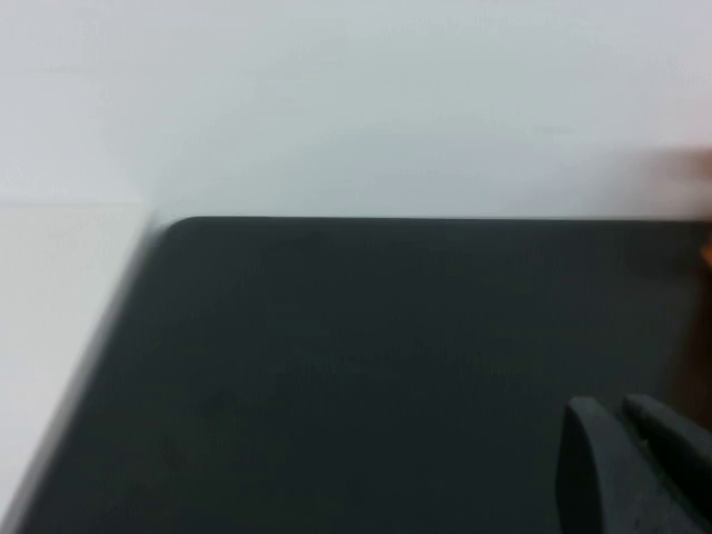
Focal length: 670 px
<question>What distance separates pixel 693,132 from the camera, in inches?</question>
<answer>22.3 inches</answer>
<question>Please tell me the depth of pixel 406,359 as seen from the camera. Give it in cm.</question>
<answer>47.4 centimeters</answer>
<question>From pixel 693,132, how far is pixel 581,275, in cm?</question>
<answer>15.4 centimeters</answer>
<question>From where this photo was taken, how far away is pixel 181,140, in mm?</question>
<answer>587 millimeters</answer>
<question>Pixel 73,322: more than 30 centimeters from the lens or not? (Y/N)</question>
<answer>Y</answer>
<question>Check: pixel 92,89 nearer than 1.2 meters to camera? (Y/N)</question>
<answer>Y</answer>
